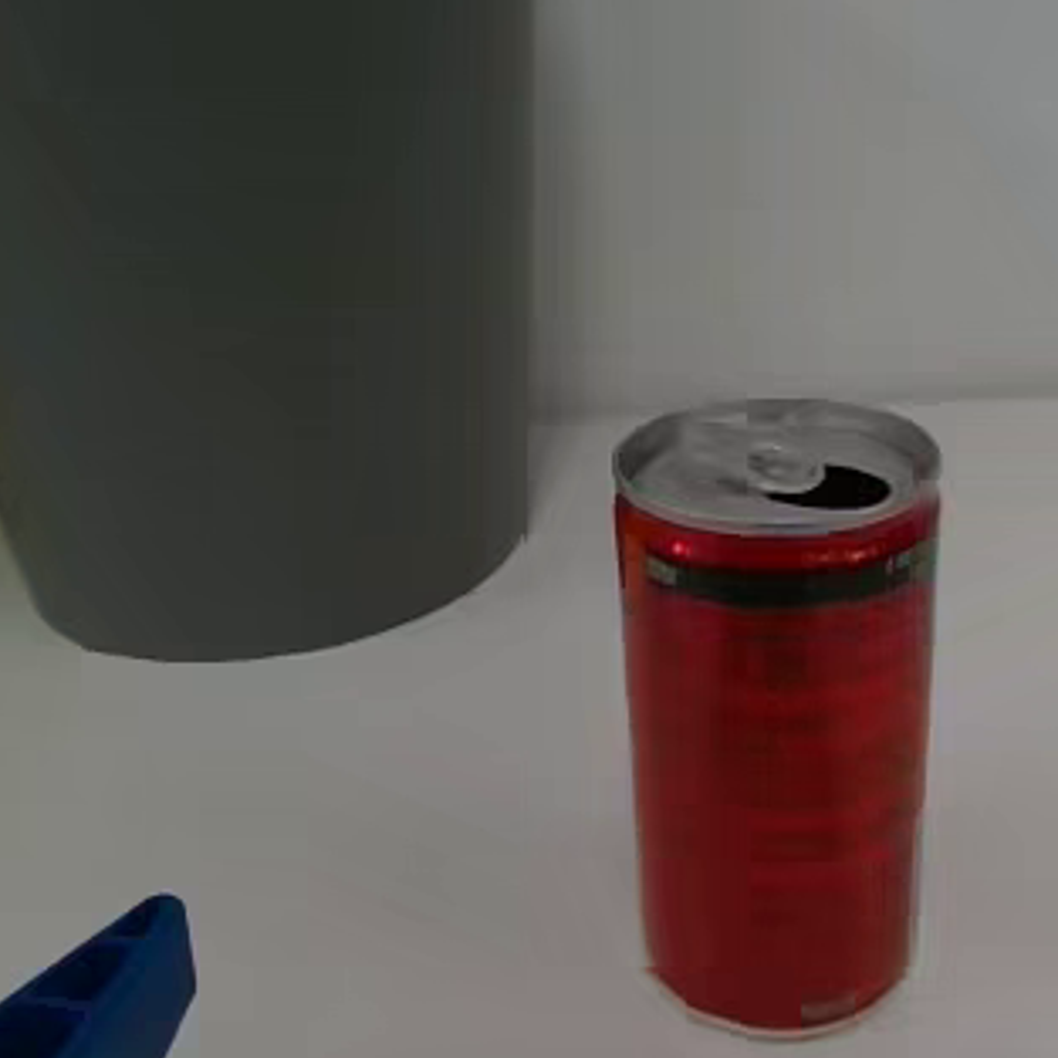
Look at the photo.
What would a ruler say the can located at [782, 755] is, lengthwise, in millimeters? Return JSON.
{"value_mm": 110}

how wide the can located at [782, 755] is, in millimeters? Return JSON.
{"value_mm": 48}

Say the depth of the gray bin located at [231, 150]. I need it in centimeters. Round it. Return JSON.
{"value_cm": 30}

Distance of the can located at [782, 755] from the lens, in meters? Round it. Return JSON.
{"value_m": 0.20}

